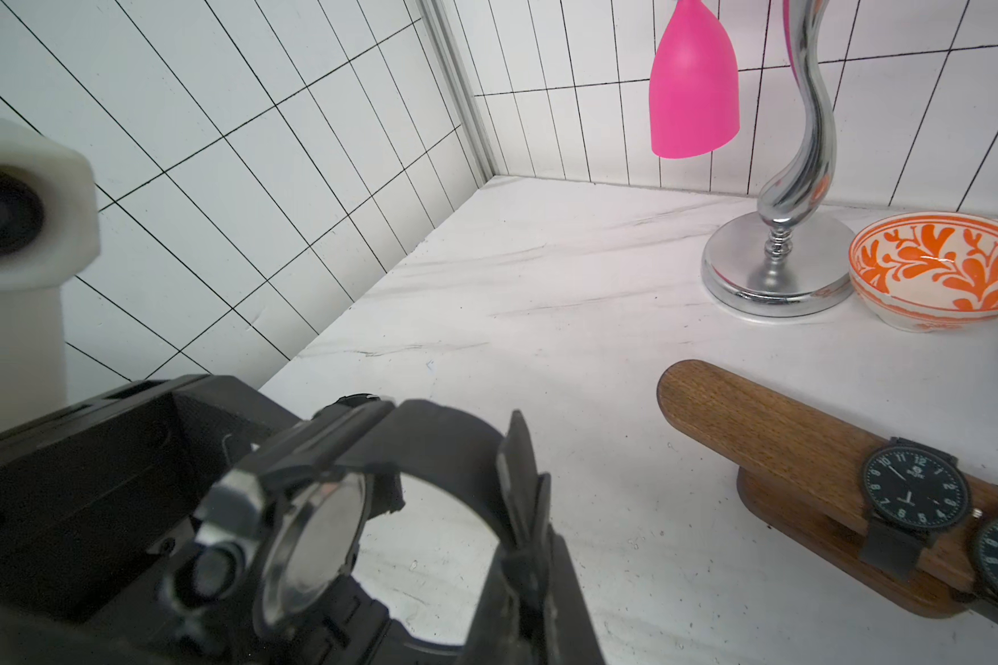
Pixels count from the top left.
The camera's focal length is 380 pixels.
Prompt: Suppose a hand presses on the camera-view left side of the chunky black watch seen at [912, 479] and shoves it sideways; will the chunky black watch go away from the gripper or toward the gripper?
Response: away from the gripper

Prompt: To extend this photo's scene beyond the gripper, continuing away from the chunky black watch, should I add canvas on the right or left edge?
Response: left

